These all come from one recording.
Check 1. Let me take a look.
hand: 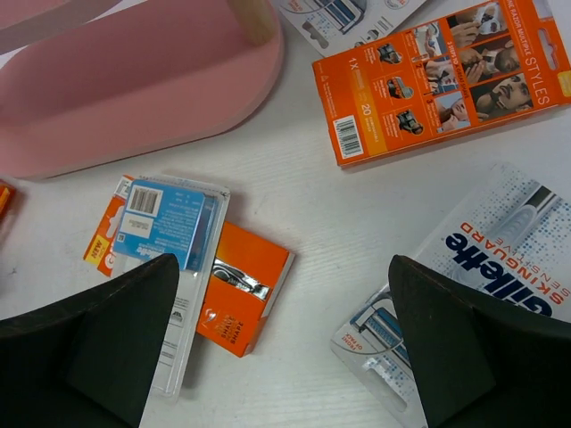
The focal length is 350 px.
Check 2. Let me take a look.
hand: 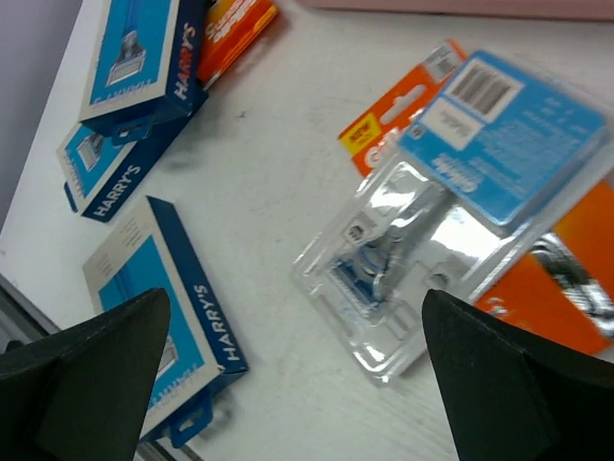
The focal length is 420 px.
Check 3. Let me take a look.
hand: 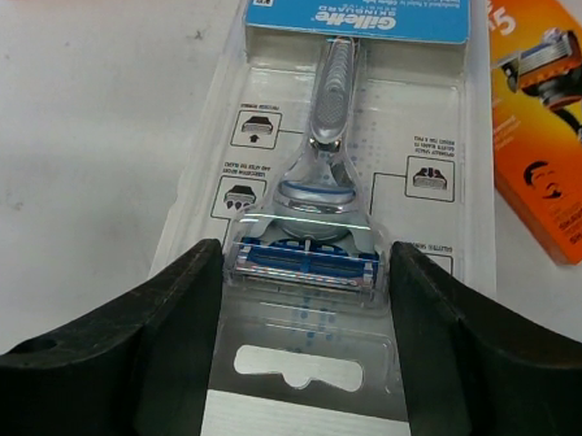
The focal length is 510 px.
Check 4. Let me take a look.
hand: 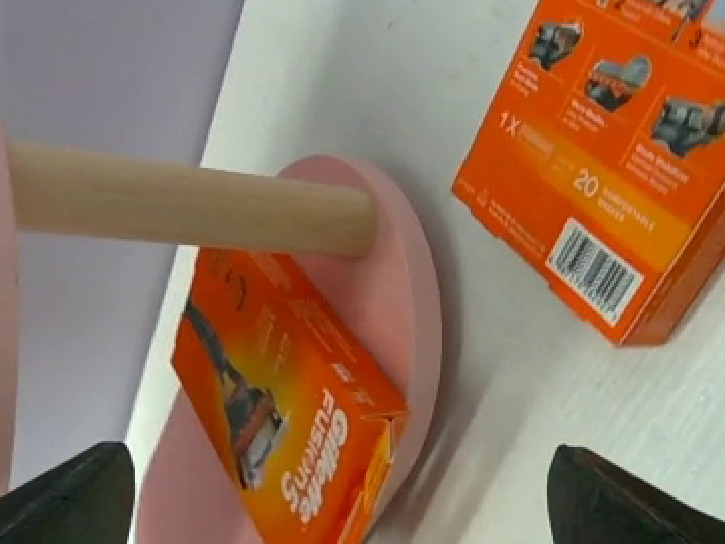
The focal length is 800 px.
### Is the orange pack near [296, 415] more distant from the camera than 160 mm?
yep

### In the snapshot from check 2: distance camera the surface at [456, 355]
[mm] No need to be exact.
around 116 mm

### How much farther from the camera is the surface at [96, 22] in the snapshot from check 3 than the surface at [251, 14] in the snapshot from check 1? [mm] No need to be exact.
90 mm

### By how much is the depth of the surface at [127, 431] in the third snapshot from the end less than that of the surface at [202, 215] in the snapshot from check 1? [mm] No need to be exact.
190 mm

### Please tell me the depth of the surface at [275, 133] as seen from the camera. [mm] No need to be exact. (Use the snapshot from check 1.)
around 348 mm

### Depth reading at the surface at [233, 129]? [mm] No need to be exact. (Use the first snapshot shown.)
around 361 mm

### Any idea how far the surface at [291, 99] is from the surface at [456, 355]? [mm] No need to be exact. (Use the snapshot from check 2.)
around 295 mm

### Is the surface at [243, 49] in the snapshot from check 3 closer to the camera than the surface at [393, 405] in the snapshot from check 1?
yep

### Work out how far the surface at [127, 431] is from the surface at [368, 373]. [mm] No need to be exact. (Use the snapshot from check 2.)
around 178 mm

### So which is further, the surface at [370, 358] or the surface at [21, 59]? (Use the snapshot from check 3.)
the surface at [21, 59]

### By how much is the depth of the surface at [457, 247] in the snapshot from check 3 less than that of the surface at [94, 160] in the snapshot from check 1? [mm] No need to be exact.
224 mm

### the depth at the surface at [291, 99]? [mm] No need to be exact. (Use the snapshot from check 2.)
around 366 mm

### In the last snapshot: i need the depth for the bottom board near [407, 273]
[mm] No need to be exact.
around 324 mm

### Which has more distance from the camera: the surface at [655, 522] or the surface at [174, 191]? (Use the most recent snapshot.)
the surface at [174, 191]

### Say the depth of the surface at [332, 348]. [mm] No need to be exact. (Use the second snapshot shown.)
around 300 mm

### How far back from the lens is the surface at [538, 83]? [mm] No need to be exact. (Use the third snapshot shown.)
around 308 mm

